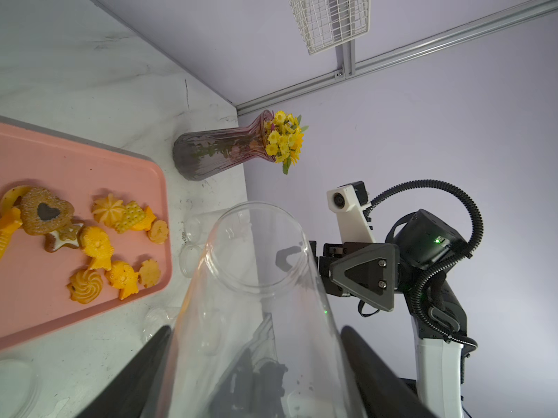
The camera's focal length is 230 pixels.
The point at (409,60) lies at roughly 28.3 in from the camera.
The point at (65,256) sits 10.9 in from the camera.
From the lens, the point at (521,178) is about 25.9 in away.
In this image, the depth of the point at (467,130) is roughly 27.0 in.
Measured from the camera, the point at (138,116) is 16.3 in away.
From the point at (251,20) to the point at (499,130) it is 26.8 in.
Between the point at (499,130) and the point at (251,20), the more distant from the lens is the point at (499,130).
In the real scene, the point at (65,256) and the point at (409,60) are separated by 36.0 in, point to point.
